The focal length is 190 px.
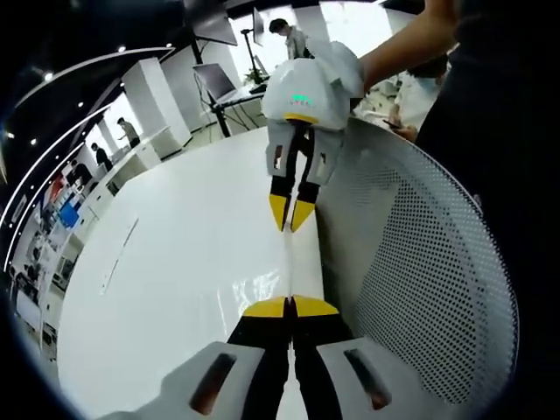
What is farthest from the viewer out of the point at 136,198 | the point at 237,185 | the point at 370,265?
the point at 136,198

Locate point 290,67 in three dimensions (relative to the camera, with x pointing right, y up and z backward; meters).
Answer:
(0.003, 0.106, -0.108)

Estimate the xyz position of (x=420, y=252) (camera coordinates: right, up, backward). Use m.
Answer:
(0.126, -0.039, -0.136)

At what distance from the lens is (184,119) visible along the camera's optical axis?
4065 millimetres

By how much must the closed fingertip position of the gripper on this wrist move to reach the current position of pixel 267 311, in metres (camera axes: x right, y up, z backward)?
(-0.007, -0.001, 0.038)

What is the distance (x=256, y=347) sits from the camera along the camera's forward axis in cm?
5.6

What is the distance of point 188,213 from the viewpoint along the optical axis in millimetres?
425

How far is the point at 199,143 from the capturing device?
135.25 inches

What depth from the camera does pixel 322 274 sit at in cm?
26.5

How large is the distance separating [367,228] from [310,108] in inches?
6.67

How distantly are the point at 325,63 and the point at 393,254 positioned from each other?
191 mm

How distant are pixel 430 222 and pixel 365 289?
11.9 centimetres

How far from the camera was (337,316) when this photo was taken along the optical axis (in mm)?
77

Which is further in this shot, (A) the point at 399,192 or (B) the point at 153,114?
(B) the point at 153,114

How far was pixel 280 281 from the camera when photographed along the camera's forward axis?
249 mm

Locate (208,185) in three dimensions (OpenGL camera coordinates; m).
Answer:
(-0.218, 0.070, -0.493)

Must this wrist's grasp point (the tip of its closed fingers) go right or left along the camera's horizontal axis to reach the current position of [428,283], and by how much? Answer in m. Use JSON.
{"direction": "right", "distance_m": 0.132}

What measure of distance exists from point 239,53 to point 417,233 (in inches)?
188.67

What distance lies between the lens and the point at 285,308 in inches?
3.69

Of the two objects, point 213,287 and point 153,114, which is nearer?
point 213,287

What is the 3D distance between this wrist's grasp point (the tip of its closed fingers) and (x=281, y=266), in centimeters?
14.6

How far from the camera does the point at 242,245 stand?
1.026 ft

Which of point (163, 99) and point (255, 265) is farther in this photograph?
point (163, 99)

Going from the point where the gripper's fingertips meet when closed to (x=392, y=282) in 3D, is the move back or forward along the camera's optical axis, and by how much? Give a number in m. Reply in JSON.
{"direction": "forward", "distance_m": 0.040}

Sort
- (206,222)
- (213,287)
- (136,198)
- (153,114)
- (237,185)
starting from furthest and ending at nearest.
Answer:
(153,114)
(136,198)
(237,185)
(206,222)
(213,287)

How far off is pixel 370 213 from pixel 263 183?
0.27 m

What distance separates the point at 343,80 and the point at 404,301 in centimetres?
20.4
